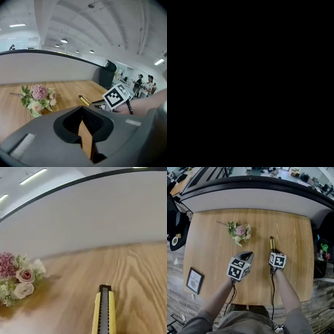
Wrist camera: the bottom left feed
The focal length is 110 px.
So how far away from us is pixel (57, 192) in this picture?
=> Roughly 414 mm from the viewpoint.
Who's farther from the camera here, pixel (45, 193) or pixel (19, 235)?
=> The more distant is pixel (19, 235).
Is pixel (152, 223) farther from the camera than pixel (47, 196)? (yes/no)
=> No
